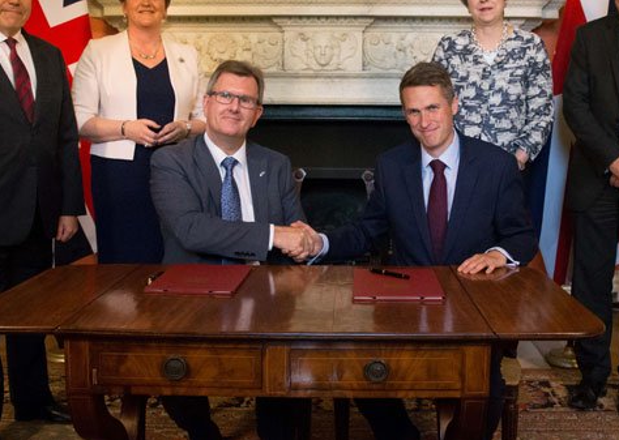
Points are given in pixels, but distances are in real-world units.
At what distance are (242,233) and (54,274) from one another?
53 cm

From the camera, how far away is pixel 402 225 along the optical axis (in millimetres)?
2415

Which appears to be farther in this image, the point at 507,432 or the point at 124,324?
the point at 507,432

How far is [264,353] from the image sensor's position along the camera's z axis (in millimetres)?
1659

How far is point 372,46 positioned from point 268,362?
2.86 meters

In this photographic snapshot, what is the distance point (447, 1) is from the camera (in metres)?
4.08

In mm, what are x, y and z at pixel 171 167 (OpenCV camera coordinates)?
(-421, -160, 2366)

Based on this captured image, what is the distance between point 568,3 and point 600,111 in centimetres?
106

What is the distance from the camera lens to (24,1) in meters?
2.55

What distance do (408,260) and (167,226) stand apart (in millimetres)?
753

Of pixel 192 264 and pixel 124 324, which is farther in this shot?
pixel 192 264

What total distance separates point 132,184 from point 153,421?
3.02 feet

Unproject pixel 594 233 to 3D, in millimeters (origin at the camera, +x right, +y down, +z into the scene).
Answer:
(1165, 54, 3150)

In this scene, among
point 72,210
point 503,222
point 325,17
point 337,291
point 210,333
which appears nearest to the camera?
point 210,333

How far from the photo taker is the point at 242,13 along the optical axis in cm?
409

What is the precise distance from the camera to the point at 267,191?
96.8 inches

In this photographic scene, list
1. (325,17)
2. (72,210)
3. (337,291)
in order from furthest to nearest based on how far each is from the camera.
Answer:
(325,17) → (72,210) → (337,291)

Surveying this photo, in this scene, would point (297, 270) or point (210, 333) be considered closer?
point (210, 333)

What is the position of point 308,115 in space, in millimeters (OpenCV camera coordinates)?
(-4, -572, 4245)

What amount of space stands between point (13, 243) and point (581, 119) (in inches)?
86.0

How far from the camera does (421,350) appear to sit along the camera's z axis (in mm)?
1648

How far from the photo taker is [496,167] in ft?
7.78

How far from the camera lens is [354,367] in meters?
1.65
